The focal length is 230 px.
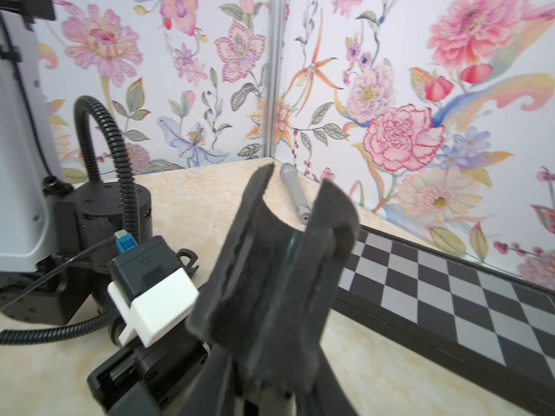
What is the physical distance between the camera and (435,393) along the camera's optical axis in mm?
244

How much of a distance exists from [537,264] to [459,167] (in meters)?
0.168

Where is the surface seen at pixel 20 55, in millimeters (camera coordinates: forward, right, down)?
(158, -191, -106)

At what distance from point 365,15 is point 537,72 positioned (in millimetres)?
306

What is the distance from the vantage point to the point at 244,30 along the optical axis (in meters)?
0.641

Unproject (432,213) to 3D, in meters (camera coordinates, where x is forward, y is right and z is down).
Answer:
(0.469, 0.296, 0.008)

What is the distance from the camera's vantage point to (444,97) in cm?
41.4

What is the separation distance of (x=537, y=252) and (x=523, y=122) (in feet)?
0.591

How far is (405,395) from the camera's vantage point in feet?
0.784

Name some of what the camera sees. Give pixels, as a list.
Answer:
- mic clip (274,273)

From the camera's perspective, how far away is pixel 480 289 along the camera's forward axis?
31.3cm

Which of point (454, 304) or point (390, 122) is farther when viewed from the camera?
point (390, 122)

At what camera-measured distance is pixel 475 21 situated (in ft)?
1.189

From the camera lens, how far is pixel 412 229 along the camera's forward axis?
0.503 m

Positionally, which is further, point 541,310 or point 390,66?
point 390,66

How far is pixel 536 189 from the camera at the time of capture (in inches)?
14.06

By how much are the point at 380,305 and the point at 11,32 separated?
1.295 ft

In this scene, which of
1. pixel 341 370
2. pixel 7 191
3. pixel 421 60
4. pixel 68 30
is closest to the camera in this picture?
pixel 7 191
